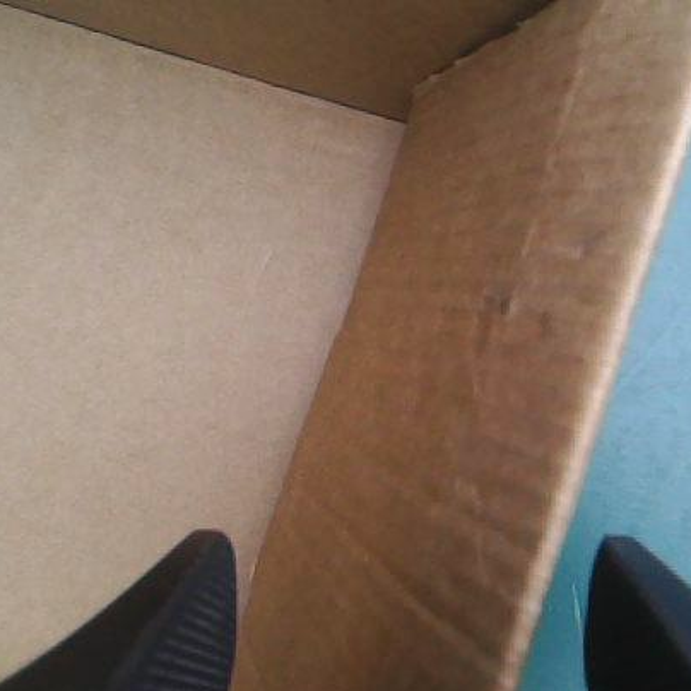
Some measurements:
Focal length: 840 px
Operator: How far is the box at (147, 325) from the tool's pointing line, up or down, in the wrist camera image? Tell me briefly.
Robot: 0.007 m up relative to the gripper axis.
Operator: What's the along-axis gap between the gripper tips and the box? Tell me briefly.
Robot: About 0.105 m.
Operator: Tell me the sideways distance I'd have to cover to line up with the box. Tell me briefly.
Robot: Maybe 0.067 m left.
